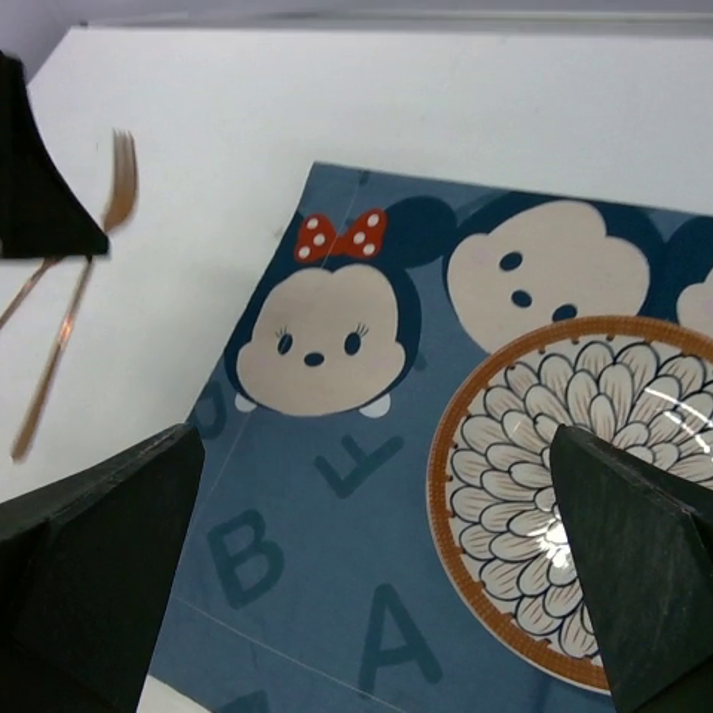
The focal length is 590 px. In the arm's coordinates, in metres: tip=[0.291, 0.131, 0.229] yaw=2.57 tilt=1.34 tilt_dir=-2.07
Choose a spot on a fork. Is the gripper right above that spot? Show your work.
Fork: pixel (121, 204)
Where the gripper would land: (479, 555)
Error right in the picture: about -0.191 m
Error up in the picture: about 0.199 m
Picture right, in the arm's axes = (cos(yaw), sin(yaw)) = (cos(2.57), sin(2.57)) = (-0.841, 0.541)
Picture up, in the arm's axes = (-sin(yaw), cos(yaw)) = (-0.541, -0.841)
Move = error right * picture right + error up * picture up = -0.191 * (-0.841, 0.541) + 0.199 * (-0.541, -0.841) = (0.053, -0.271) m
Goal = tip + move = (0.291, 0.131) + (0.053, -0.271) = (0.344, -0.140) m
Distance to move = sqrt(0.053^2 + (-0.271)^2) = 0.276 m
Lined up (within 0.02 m)? 0.276 >= 0.02, so no
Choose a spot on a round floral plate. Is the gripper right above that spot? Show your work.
Round floral plate: pixel (649, 385)
Where the gripper would land: (479, 555)
Error right in the picture: about 0.109 m
Error up in the picture: about 0.095 m
Picture right, in the arm's axes = (cos(yaw), sin(yaw)) = (cos(2.57), sin(2.57)) = (-0.841, 0.541)
Picture up, in the arm's axes = (-sin(yaw), cos(yaw)) = (-0.541, -0.841)
Move = error right * picture right + error up * picture up = 0.109 * (-0.841, 0.541) + 0.095 * (-0.541, -0.841) = (-0.143, -0.021) m
Goal = tip + move = (0.291, 0.131) + (-0.143, -0.021) = (0.148, 0.110) m
Distance to move = sqrt((-0.143)^2 + (-0.021)^2) = 0.145 m
Lined up (within 0.02 m)? 0.145 >= 0.02, so no
